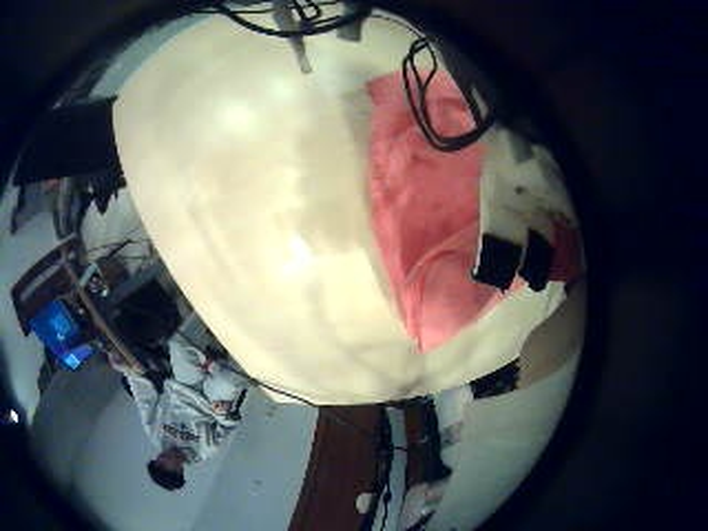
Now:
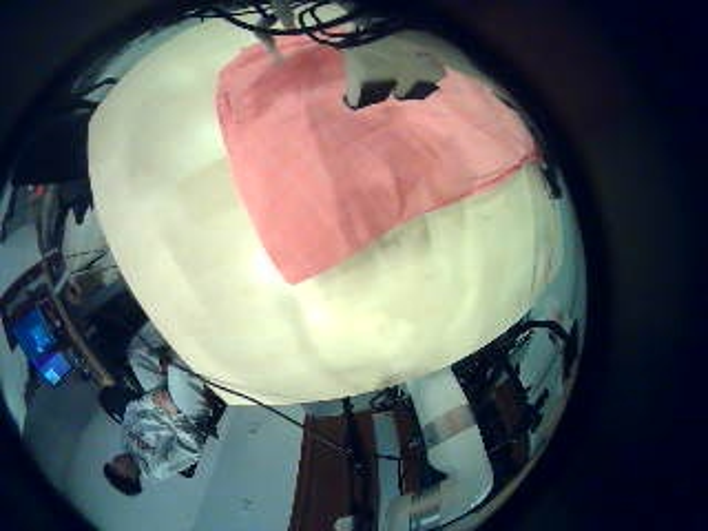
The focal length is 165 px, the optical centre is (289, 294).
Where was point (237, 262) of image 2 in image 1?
[331, 301]
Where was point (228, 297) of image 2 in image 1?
[312, 326]
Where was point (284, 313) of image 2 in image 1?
[360, 342]
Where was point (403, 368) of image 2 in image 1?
[436, 382]
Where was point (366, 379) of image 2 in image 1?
[405, 389]
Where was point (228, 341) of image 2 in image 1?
[298, 357]
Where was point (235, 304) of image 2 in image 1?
[317, 332]
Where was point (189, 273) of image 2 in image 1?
[273, 302]
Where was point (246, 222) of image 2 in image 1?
[350, 270]
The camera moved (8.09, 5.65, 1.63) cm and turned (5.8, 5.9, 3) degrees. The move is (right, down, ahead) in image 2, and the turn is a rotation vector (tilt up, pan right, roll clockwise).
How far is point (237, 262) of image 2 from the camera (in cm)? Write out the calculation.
Same point in image 1: (331, 301)
Lens distortion: small
With the camera's turn undone = (331, 301) rotated by (-5.8, -5.9, -3) degrees = (314, 316)
Shift in x = 314 - 237 = 77 px
Pixels from centre = 314 - 289 = 25 px
Depth = (focal length * move right - pixels from centre * move ahead) / shift = (165 * 8.09 - 25 * 1.63) / 77 = (1334.85 - 40.75) / 77 = 1294.1 / 77 = 16.8 cm
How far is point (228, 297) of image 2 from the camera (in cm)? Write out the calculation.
Same point in image 1: (312, 326)
Lens distortion: small
With the camera's turn undone = (312, 326) rotated by (-5.8, -5.9, -3) degrees = (297, 343)
Shift in x = 297 - 228 = 69 px
Pixels from centre = 297 - 289 = 8 px
Depth = (focal length * move right - pixels from centre * move ahead) / shift = (165 * 8.09 - 8 * 1.63) / 69 = (1334.85 - 13.04) / 69 = 1321.81 / 69 = 19.2 cm
